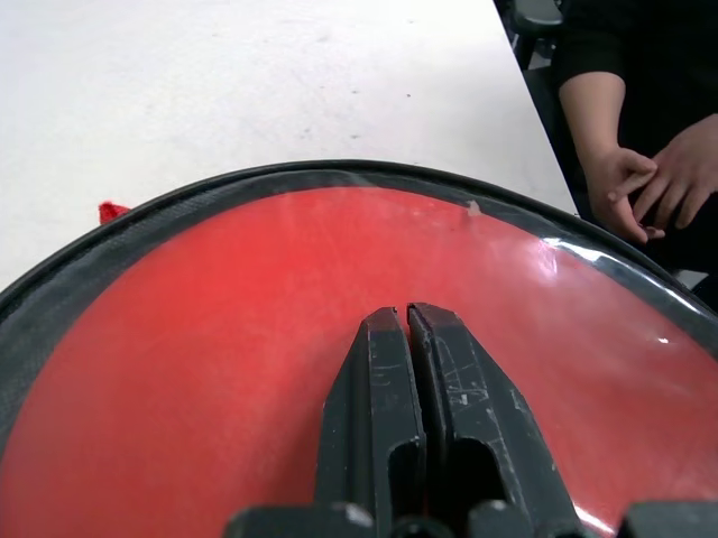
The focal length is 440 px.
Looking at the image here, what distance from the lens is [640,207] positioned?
489 millimetres

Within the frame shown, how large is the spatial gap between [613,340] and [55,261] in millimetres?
153

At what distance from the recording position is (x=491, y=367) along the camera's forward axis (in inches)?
2.90

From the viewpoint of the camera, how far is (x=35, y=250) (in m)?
0.157

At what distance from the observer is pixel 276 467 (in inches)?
3.50

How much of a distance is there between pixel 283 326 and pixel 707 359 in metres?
0.117

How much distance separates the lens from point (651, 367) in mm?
119

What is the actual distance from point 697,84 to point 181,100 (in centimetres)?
61.4

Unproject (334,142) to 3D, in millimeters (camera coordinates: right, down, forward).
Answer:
(-11, -60, 209)

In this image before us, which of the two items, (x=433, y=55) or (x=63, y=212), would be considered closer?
(x=63, y=212)

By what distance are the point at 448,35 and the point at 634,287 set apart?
0.224m

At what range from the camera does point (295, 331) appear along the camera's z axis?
0.115 meters

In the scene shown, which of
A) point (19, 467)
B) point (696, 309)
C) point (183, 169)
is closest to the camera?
point (19, 467)

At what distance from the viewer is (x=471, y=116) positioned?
0.758ft

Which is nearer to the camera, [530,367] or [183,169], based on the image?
[530,367]

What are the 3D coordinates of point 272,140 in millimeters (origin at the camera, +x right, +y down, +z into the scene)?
(-41, -61, 207)

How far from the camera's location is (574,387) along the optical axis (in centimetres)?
11.3

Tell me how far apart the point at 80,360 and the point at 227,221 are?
5.5 centimetres

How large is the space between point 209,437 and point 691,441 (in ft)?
0.370

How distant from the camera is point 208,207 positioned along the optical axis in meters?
0.136

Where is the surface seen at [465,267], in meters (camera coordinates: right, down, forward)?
(0.032, -0.001, 0.134)

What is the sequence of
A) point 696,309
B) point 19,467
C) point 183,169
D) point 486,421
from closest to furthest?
point 486,421 < point 19,467 < point 696,309 < point 183,169

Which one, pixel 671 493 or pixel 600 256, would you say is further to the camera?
pixel 600 256
